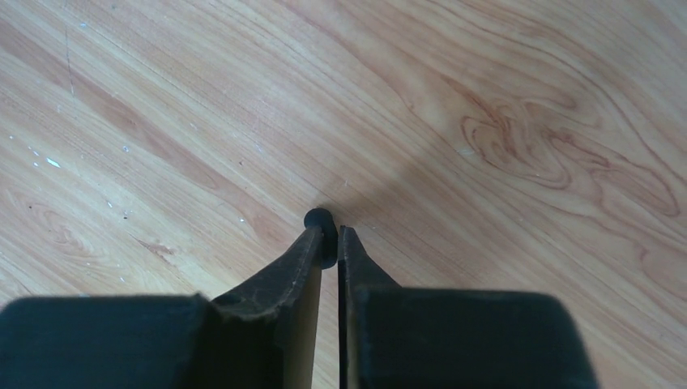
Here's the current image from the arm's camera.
The depth offset of pixel column 479, row 109 relative to pixel column 90, row 333 is 9cm.
Depth comparison of pixel column 446, row 351 and pixel column 598, row 47: the farther is pixel column 598, row 47.
The distance between the lens and pixel column 588, row 111 is 12cm.
From the viewpoint of this photo, pixel column 157, row 72 is 15cm away.
